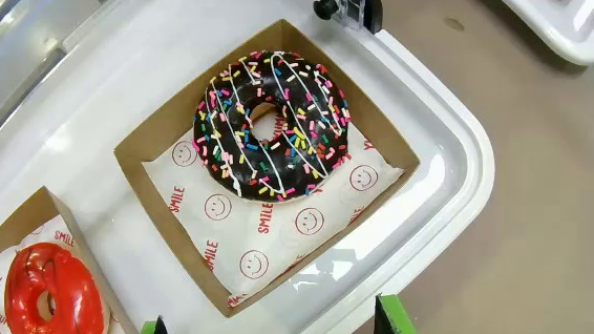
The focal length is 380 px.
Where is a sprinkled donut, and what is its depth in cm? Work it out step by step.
Pixel: (280, 168)
Edge pixels: (195, 116), (347, 135)
Apparent span = sqrt((347 - 195)^2 + (135 - 116)^2) = 153 px
True span ≈ 9.0 cm
Depth = focal length * true span / apparent span = 380 * 9.0 / 153 = 22.4 cm
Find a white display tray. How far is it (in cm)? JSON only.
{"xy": [166, 28], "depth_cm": 27.9}
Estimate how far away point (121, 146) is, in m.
0.233
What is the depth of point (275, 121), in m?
0.240
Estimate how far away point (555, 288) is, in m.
0.209
